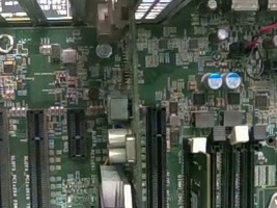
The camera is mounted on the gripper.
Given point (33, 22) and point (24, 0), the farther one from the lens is point (33, 22).
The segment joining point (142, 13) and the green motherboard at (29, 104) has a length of 2.9 inches.
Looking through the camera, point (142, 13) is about 7.3 inches away.
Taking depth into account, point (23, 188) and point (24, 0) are 4.0 inches apart.
